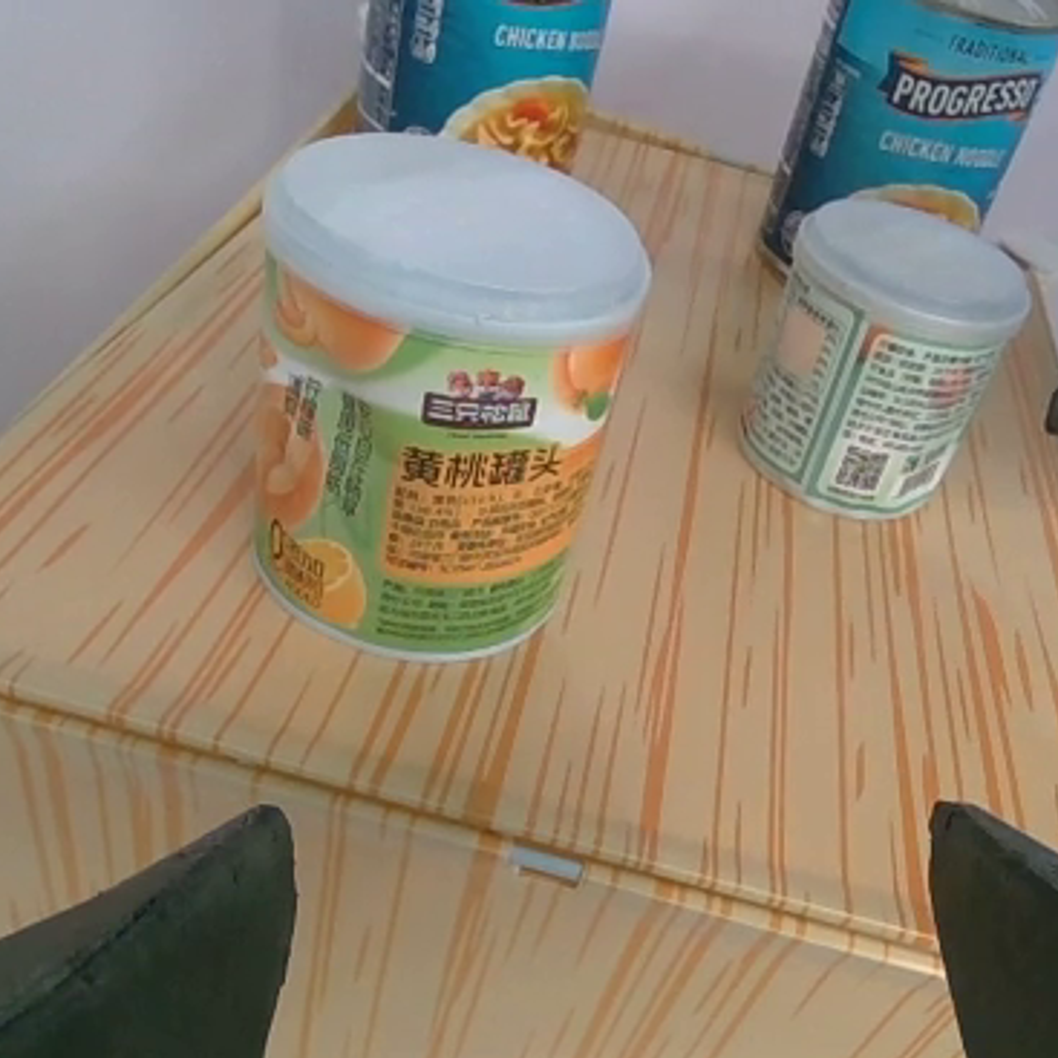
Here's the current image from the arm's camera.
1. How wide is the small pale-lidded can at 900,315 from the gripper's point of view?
approx. 6.1cm
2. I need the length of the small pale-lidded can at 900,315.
approx. 8.7cm
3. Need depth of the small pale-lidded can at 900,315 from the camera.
approx. 29.3cm
